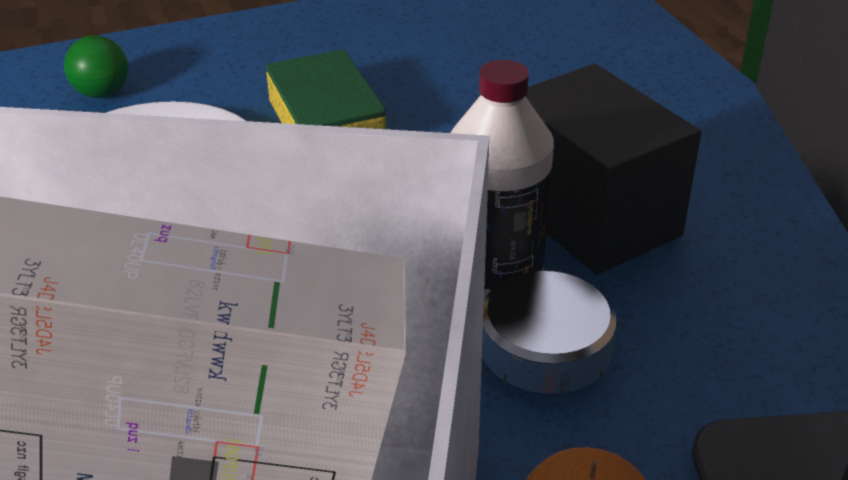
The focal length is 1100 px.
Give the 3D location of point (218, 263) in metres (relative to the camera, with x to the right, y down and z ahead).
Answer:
(-0.081, 0.009, 0.433)

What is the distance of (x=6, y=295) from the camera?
1.296 feet

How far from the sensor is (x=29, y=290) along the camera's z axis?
0.399 meters

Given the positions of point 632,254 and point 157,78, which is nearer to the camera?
point 632,254

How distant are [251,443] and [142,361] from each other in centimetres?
5.9

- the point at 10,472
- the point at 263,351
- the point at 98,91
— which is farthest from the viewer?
the point at 98,91

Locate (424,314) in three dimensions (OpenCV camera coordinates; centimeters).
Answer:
(0.0, 3.9, 57.7)

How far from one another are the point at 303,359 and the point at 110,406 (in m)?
0.080

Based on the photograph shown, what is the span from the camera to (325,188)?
1.750 feet

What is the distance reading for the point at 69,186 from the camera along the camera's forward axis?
552 millimetres

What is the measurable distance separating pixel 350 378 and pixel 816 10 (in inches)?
14.56

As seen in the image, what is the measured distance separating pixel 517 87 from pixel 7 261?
34.5cm

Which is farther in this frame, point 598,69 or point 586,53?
point 586,53

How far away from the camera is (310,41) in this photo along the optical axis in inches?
41.02

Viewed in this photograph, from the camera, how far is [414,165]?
0.519 metres

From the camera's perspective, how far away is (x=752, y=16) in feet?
5.407

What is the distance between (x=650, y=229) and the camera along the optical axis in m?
0.776
